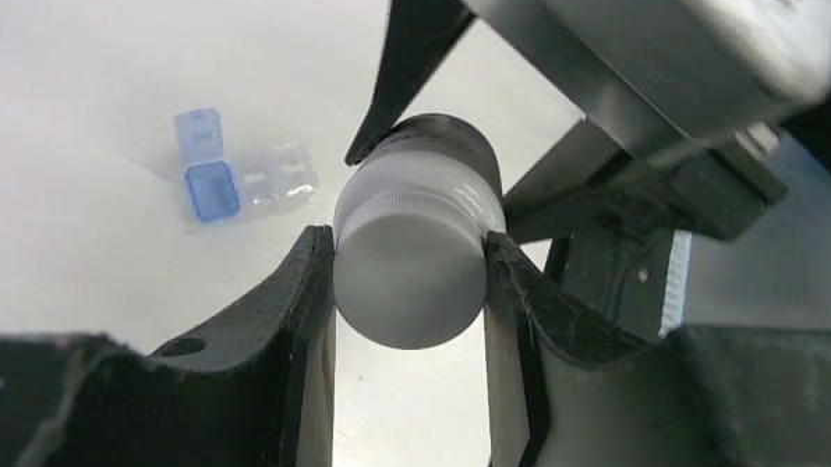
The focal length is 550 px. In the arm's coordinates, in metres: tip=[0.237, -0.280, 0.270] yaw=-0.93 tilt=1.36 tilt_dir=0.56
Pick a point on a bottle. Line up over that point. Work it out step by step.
Bottle: pixel (418, 207)
Spot straight below the gripper: (412, 241)
Gap right in the picture ≈ -0.007 m
Gap up in the picture ≈ 0.001 m
Picture right, in the arm's axes = (cos(yaw), sin(yaw)) = (cos(-0.93), sin(-0.93)) = (0.598, -0.802)
Picture up, in the arm's axes = (-sin(yaw), cos(yaw)) = (0.802, 0.598)
Move = gap right · picture right + gap up · picture up = -0.007 · (0.598, -0.802) + 0.001 · (0.802, 0.598) = (-0.003, 0.006) m
Target = tip + move = (0.237, -0.280) + (-0.003, 0.006) = (0.234, -0.274) m
Distance to move = √((-0.003)² + 0.006²) = 0.007 m
Already lined up (within 0.02 m)? 0.007 < 0.02, so yes
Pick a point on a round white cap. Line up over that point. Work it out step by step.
Round white cap: pixel (410, 261)
Spot straight below the gripper: (412, 241)
Gap right in the picture ≈ -0.006 m
Gap up in the picture ≈ -0.011 m
Picture right, in the arm's axes = (cos(yaw), sin(yaw)) = (cos(-0.93), sin(-0.93)) = (0.598, -0.802)
Picture up, in the arm's axes = (-sin(yaw), cos(yaw)) = (0.802, 0.598)
Move = gap right · picture right + gap up · picture up = -0.006 · (0.598, -0.802) + (-0.011) · (0.802, 0.598) = (-0.012, -0.002) m
Target = tip + move = (0.237, -0.280) + (-0.012, -0.002) = (0.225, -0.282) m
Distance to move = √((-0.012)² + (-0.002)²) = 0.012 m
Already lined up (within 0.02 m)? 0.012 < 0.02, so yes
